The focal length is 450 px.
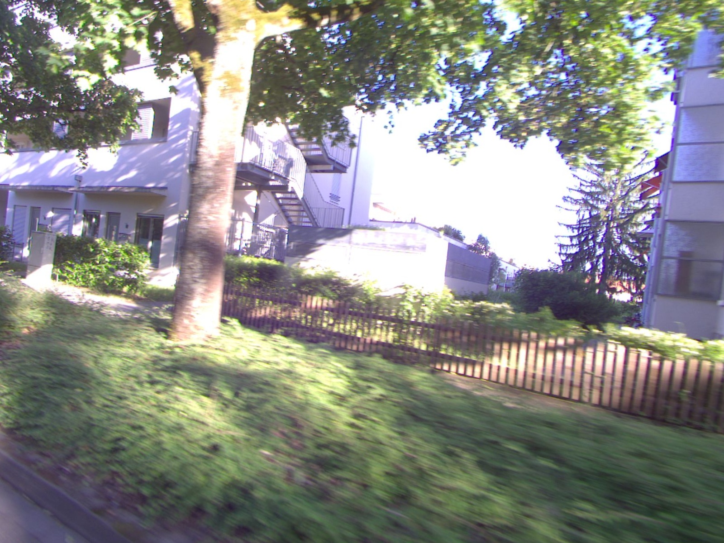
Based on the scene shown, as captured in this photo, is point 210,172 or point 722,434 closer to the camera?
point 210,172

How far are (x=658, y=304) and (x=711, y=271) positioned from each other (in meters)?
1.45

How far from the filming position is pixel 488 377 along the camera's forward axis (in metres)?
7.05

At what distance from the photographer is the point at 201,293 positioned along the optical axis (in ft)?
14.1

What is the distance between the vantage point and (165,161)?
53.7 ft

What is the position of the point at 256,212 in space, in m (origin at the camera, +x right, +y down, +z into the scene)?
(-4.07, -2.16, 17.08)

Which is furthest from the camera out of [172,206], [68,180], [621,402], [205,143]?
[68,180]

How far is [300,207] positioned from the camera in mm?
19354

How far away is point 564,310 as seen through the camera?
2410 cm

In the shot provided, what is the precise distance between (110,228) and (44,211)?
5.30m

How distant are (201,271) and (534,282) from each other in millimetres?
23622

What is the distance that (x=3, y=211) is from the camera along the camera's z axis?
89.6ft

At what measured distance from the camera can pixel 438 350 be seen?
7.24 m

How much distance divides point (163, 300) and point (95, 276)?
2.23 m

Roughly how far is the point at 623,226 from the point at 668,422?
1947 inches

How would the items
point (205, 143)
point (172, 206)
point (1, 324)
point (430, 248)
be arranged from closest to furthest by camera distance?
point (205, 143) < point (1, 324) < point (430, 248) < point (172, 206)

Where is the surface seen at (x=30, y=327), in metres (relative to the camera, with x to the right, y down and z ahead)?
(-4.46, 0.73, 5.77)

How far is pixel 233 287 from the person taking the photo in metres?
9.40

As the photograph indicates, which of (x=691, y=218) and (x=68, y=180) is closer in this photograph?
(x=691, y=218)

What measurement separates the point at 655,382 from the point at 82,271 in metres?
13.4

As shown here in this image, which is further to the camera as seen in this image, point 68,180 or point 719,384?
point 68,180

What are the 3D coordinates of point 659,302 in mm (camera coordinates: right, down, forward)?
(8354, 863, 12971)

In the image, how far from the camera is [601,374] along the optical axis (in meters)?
6.16
